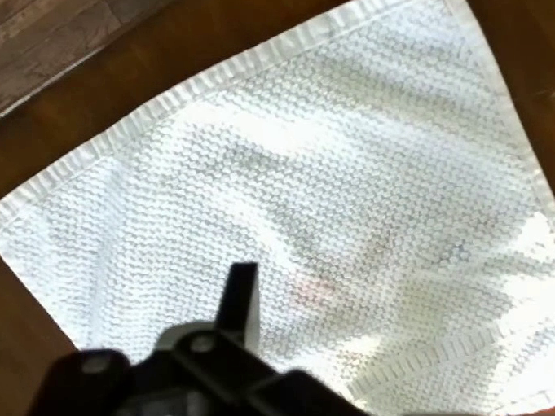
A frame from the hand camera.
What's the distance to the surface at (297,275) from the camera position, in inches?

13.4 inches from the camera.

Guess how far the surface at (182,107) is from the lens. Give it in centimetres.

30.6 centimetres or so.

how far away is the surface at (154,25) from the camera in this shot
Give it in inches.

About 11.8 inches.

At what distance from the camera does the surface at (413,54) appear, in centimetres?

I'd say 28.8 centimetres.

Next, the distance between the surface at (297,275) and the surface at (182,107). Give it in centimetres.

Roughly 11.3 centimetres.

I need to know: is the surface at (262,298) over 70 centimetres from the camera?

no

